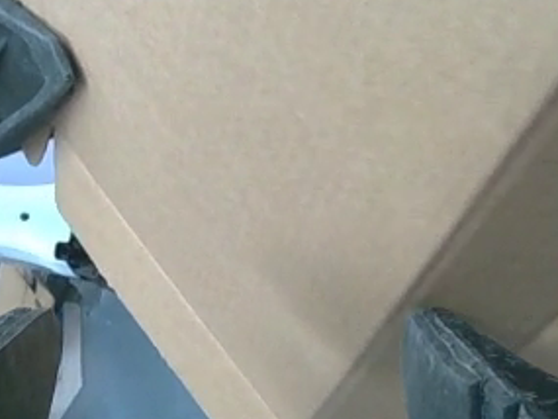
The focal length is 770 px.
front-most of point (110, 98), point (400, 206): point (400, 206)
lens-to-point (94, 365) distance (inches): 36.6
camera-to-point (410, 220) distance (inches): 5.0
